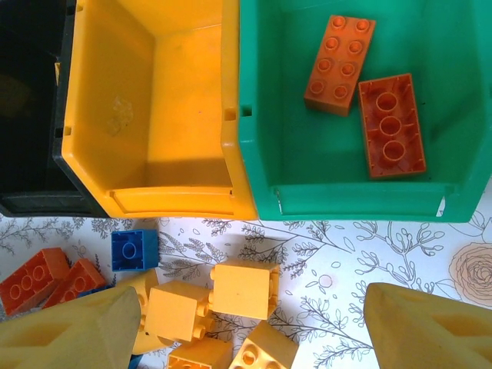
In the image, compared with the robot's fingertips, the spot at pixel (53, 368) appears lower.
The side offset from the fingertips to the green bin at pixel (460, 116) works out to 10.7 cm to the right.
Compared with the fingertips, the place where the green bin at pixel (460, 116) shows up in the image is higher.
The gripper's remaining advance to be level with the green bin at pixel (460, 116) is 8.0 cm.
